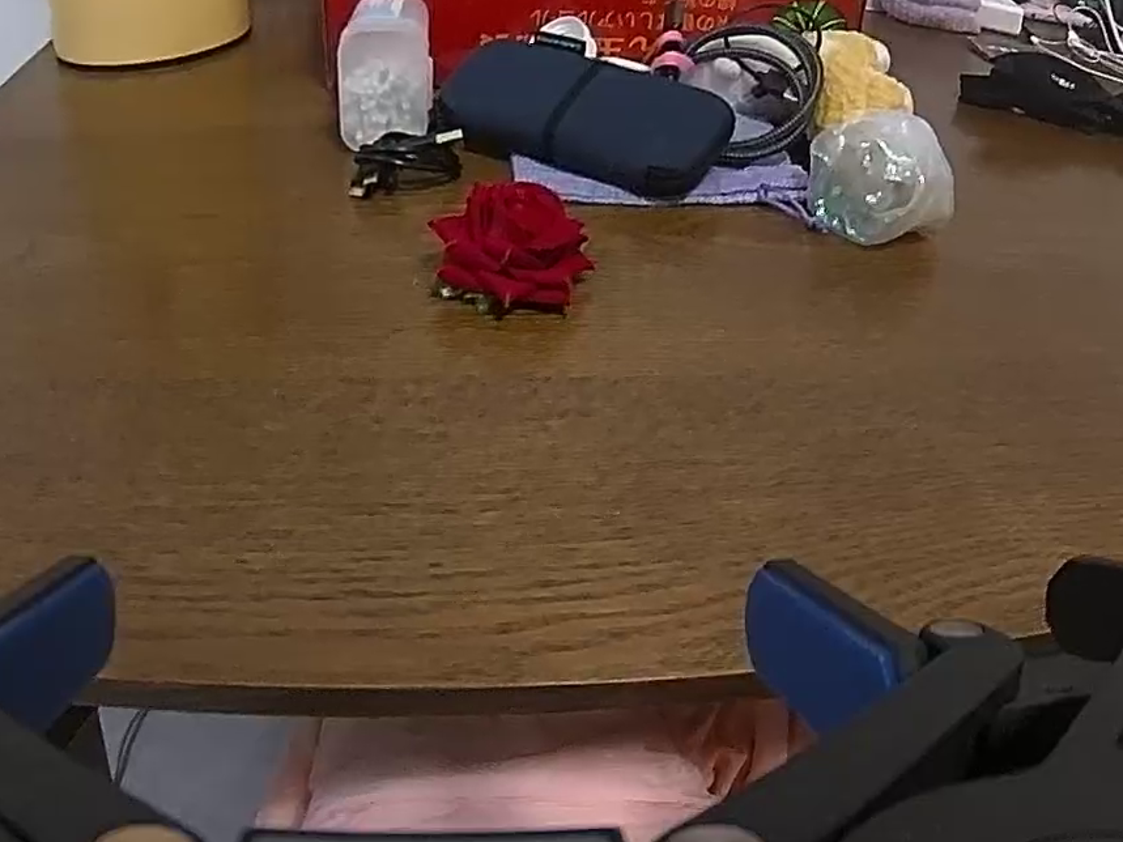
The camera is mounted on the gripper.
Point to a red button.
I can't answer that: there isn't a red button in the photo.
At what distance from the camera does the red rose appear? Tell me briefly.
Depth: 34.4 centimetres.
Find the dark blue pouch and give the pixel.
[586, 134]
what depth is the brown table at pixel [302, 467] at
Tell me briefly.
Depth: 28.6 centimetres.
